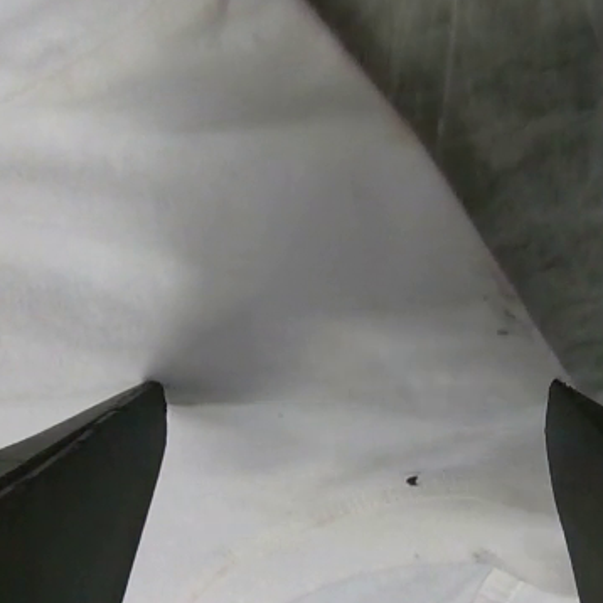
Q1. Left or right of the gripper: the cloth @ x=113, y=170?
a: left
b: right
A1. a: left

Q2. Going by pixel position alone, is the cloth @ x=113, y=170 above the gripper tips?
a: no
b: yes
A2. b: yes

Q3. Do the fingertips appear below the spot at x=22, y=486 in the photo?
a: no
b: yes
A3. a: no

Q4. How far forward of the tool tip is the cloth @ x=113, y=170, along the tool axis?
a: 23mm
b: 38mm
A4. a: 23mm

